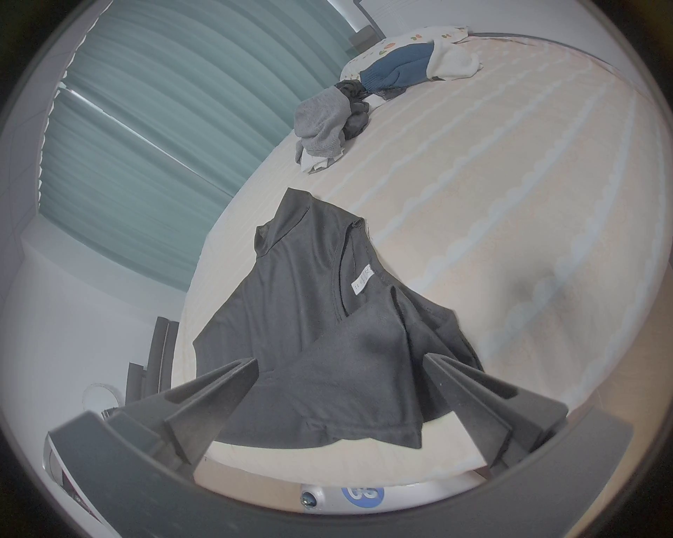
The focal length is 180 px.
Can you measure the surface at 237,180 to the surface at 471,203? The estimated distance from the surface at 471,203 to the surface at 237,180 is 175.7 cm.
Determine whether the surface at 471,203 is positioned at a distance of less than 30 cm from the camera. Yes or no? yes
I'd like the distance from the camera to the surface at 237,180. The depth of the surface at 237,180 is 139.4 cm.
